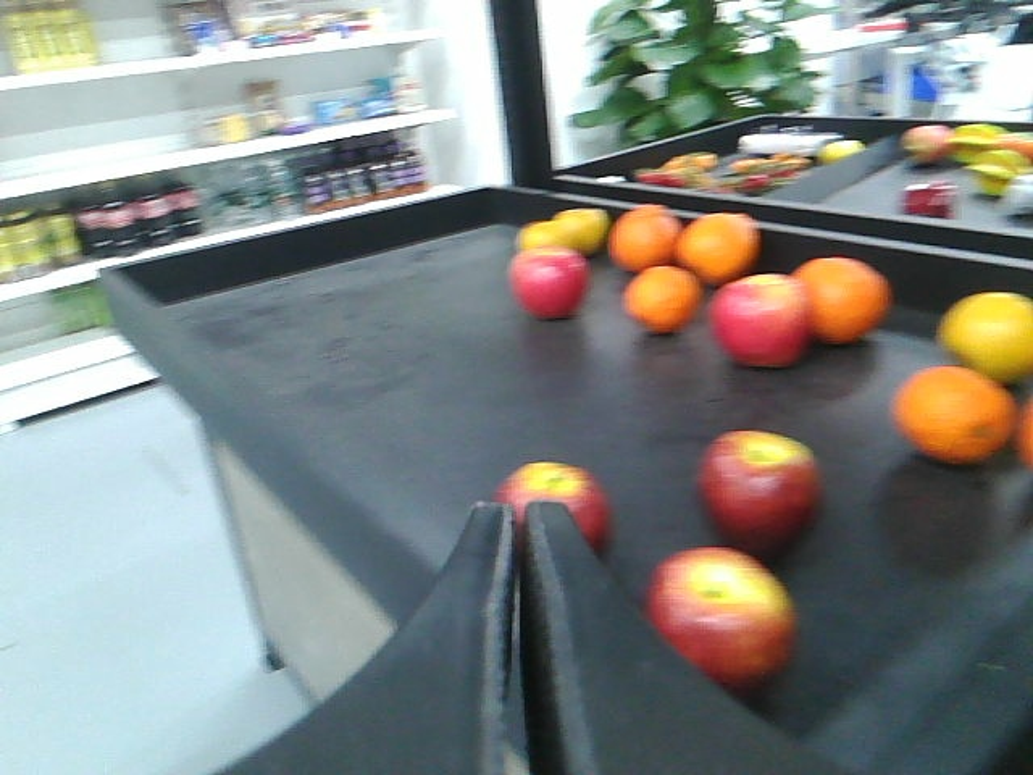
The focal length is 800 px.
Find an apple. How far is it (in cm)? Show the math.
Location: (570, 486)
Edge pixels: (505, 479), (609, 515)
Size in the image = sqrt((609 - 505)^2 + (515 - 479)^2) = 110 px
Actual size: about 7.0 cm
Depth = focal length * actual size / size in the image = 800 * 7.0 / 110 = 50.9 cm
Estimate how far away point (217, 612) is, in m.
1.581
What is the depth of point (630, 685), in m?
0.072
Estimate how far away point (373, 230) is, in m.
1.396
